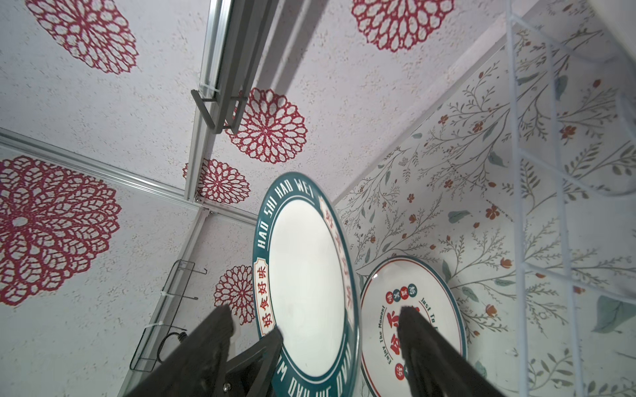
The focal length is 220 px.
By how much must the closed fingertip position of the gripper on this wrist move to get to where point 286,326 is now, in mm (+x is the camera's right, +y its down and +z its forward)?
(-27, 69, 119)

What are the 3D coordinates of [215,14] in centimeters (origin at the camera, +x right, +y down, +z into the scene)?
(-16.0, -26.9, 35.4)

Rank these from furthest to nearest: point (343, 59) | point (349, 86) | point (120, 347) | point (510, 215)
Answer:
point (120, 347) > point (349, 86) > point (343, 59) > point (510, 215)

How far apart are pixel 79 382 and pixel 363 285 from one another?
0.642 m

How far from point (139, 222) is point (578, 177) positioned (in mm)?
927

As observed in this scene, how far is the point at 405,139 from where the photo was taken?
0.500 m

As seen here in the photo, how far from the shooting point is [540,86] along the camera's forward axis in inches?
11.19

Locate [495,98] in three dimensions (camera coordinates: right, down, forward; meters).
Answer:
(0.269, -0.134, 0.334)

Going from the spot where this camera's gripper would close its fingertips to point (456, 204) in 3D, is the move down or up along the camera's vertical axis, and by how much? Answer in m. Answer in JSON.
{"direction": "up", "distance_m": 0.035}

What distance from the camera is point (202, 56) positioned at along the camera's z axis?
434mm

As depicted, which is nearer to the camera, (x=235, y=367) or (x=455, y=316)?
(x=235, y=367)

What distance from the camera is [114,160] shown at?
0.671 meters

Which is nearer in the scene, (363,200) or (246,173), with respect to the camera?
(363,200)

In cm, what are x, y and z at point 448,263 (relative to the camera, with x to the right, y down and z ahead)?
(18.9, 9.3, 31.6)

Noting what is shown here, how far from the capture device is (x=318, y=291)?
0.180 meters

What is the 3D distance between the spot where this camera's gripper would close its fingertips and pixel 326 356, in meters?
0.090

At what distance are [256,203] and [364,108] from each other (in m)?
0.481

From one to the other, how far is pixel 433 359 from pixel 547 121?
0.335 meters

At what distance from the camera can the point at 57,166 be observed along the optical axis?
0.645m

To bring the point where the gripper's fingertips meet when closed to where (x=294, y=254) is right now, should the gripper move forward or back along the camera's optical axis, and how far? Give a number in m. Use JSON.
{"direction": "forward", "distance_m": 0.117}

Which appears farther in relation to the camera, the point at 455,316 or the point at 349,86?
the point at 349,86

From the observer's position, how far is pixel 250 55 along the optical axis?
33.9 cm

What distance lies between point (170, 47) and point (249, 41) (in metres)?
0.222

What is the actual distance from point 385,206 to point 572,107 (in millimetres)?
292

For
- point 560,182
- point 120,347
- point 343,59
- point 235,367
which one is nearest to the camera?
point 235,367

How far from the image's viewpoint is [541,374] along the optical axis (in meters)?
0.204

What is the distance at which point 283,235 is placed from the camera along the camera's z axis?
22.5 centimetres
